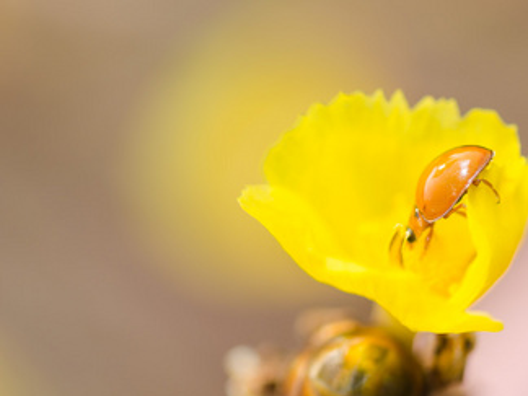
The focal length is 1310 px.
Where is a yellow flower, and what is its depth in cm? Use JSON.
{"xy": [377, 196], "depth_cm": 6.6}
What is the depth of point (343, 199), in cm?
6.5
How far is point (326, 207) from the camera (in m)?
0.064
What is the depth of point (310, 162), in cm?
6.3
